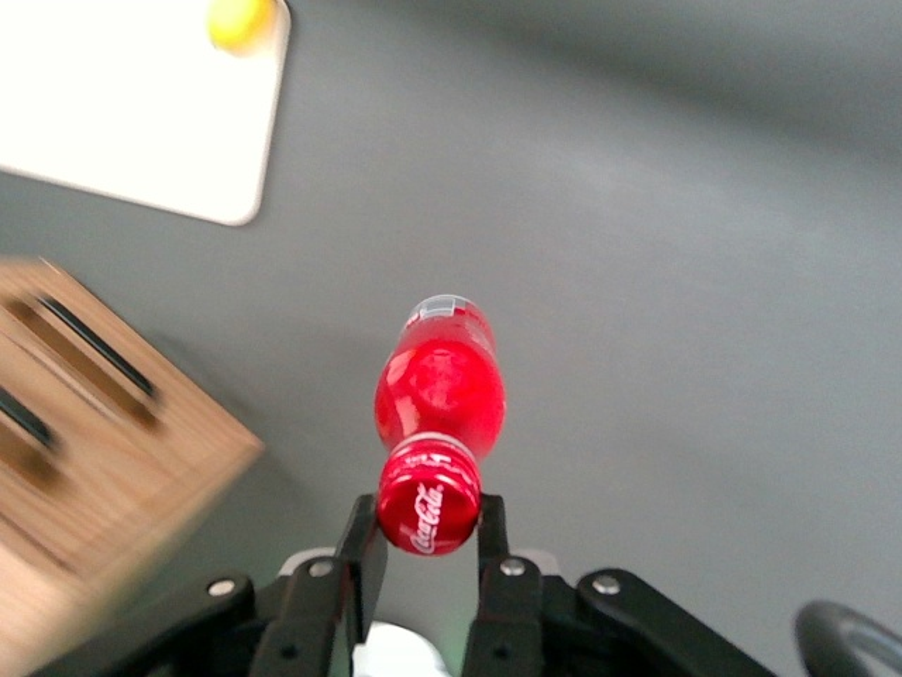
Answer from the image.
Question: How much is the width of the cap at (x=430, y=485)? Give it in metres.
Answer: 0.03

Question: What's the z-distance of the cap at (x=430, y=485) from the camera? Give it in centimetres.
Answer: 14

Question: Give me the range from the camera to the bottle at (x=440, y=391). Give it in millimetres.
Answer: 185

